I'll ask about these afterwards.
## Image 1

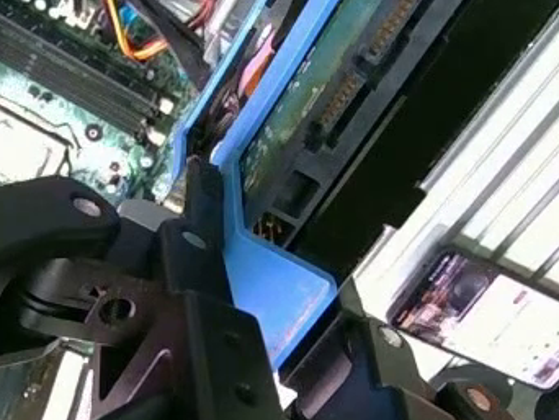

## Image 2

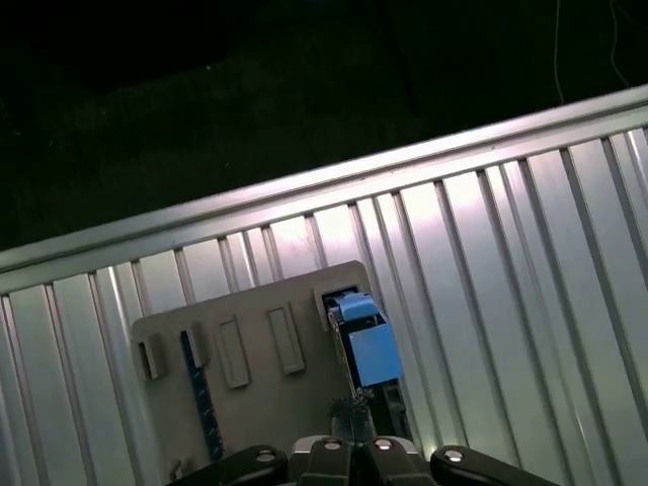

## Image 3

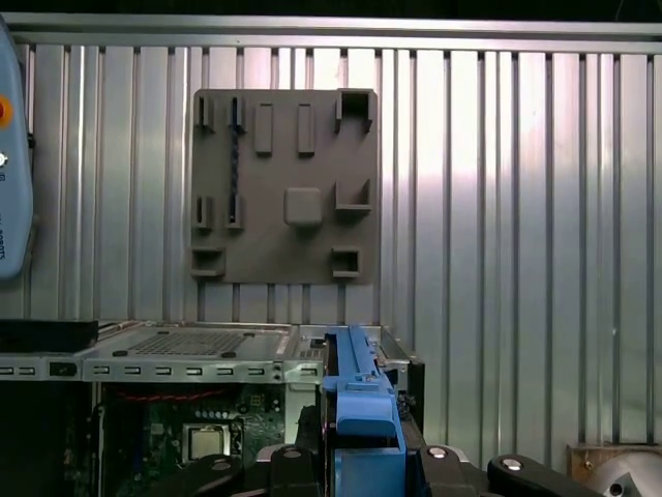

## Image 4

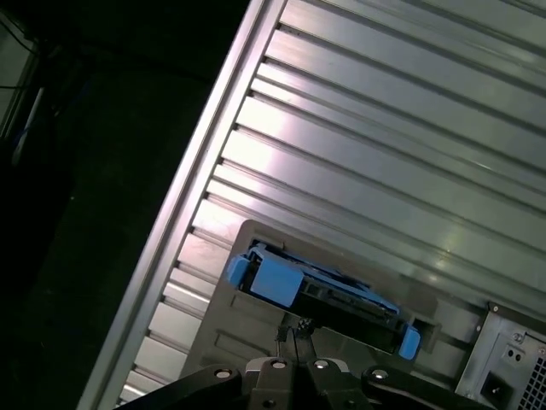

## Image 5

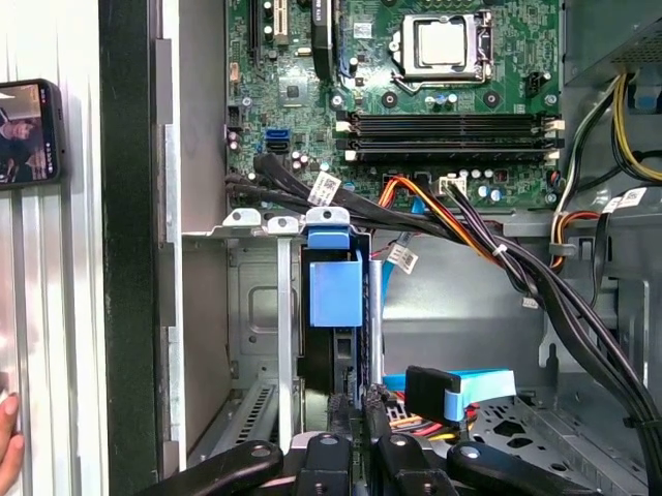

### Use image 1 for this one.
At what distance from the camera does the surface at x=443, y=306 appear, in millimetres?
495 mm

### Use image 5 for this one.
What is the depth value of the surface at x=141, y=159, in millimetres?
147 mm

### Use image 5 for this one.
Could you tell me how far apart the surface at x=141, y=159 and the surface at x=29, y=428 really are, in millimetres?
313 mm

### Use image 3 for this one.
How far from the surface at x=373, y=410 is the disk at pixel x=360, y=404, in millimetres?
4 mm

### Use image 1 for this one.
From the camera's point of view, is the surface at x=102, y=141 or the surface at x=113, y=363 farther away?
the surface at x=102, y=141

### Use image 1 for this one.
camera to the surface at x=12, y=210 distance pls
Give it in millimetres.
98 mm

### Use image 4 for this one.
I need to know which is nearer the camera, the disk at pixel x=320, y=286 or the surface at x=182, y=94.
the disk at pixel x=320, y=286

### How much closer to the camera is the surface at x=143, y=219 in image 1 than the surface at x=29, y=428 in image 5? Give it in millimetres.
207 mm

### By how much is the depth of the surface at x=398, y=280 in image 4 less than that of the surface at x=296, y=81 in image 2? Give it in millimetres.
833 mm

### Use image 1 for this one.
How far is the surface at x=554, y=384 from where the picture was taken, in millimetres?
540 mm

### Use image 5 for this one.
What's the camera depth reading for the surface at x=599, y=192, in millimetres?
307 mm

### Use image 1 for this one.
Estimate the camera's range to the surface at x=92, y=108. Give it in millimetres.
401 mm

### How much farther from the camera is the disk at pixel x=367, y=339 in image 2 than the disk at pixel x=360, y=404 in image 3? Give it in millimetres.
68 mm

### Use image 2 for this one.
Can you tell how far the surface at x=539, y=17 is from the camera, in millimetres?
1200 mm

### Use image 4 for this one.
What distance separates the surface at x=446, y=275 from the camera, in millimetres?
351 mm

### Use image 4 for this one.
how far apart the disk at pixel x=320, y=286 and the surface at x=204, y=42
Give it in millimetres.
1190 mm

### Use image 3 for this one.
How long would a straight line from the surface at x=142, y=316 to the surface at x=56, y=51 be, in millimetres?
319 mm

